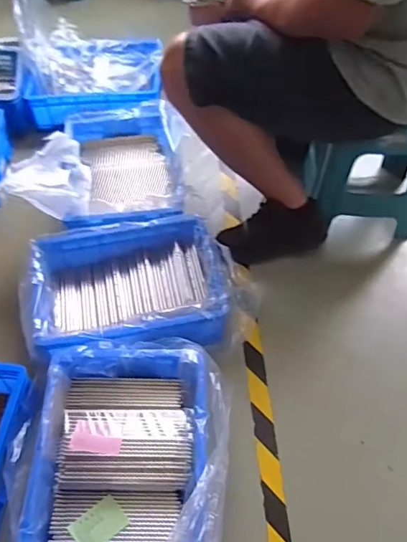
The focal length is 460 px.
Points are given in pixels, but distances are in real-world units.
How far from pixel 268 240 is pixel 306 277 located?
134 mm

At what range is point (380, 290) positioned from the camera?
114.8 cm

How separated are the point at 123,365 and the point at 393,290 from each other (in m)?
0.665

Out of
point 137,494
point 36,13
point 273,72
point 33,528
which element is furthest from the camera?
point 36,13

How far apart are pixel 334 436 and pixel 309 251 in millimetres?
459

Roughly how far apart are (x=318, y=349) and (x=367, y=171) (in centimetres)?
51.9

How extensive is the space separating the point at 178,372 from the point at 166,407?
0.073 m

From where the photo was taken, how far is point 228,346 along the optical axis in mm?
984

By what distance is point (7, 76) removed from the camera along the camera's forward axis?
4.992 ft

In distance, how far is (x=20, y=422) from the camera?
835 mm

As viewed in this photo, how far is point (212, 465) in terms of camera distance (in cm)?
72.6

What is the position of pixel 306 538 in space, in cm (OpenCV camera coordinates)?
(24.6, 62.7, 97.7)

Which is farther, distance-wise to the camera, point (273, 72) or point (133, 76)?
point (133, 76)

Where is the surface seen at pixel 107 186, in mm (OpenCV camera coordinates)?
(-250, -195, 1285)

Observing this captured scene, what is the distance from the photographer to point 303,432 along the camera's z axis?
110.2 centimetres

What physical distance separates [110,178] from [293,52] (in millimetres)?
513

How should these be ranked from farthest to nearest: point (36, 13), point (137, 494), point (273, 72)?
point (36, 13)
point (273, 72)
point (137, 494)

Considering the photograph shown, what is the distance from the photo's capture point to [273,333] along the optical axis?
1197mm

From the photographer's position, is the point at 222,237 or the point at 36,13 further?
the point at 36,13

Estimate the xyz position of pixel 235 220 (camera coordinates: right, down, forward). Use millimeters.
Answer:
(81, -108, 1276)

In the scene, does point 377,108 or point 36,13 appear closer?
point 377,108

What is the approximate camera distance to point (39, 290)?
3.241 ft

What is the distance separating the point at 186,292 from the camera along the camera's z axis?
3.448 ft
